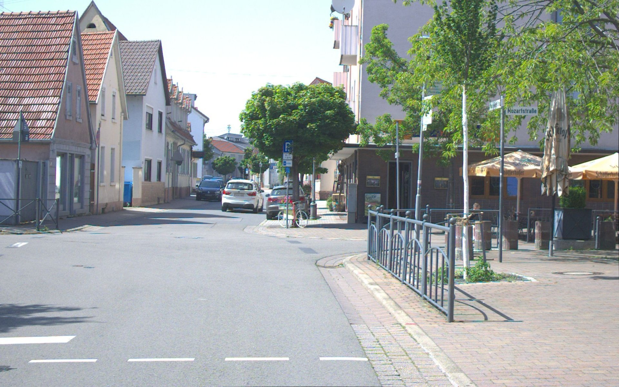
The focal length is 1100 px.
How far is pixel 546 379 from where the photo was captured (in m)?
8.00

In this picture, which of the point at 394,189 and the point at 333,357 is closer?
the point at 333,357

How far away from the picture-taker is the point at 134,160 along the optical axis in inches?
2277

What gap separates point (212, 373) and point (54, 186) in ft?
99.8

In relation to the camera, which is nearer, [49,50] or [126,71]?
[49,50]

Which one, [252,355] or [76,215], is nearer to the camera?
[252,355]

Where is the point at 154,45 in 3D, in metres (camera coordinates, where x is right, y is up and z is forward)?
(-8.52, 7.98, 61.60)

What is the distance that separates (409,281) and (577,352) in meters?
6.00

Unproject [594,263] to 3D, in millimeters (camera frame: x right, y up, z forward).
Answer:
(5110, -1320, 19702)

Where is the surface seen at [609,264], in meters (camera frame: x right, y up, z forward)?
(5.37, -1.32, 19.65)

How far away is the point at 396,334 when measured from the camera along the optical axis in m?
10.6

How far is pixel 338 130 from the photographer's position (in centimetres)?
3754

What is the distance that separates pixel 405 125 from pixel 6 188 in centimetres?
1240

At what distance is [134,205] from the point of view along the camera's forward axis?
2048 inches

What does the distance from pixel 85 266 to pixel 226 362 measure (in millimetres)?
11327

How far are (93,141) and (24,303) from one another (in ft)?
97.9

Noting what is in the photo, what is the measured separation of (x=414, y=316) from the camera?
38.3 ft

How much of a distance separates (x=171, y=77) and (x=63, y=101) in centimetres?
2556

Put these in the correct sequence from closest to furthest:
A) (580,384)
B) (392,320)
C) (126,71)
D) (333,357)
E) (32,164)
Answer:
(580,384), (333,357), (392,320), (32,164), (126,71)

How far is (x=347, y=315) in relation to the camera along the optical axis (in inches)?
471

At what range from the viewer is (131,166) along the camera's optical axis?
51.1 metres

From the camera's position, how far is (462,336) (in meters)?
10.1

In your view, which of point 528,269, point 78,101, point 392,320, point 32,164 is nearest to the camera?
point 392,320
